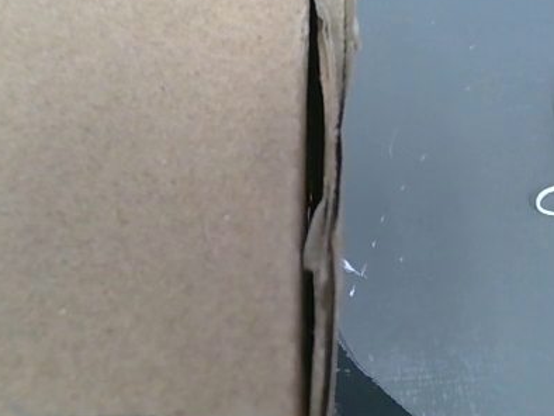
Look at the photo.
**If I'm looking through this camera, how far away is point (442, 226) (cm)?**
Estimated at 23.2 cm.

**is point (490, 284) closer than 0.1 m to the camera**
nope

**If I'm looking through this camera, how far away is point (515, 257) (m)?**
About 0.227 m from the camera.

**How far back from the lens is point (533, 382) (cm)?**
Its depth is about 20.9 cm.

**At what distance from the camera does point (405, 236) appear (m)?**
Roughly 0.232 m from the viewpoint.

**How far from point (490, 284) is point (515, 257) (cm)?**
Just about 1.7 cm.

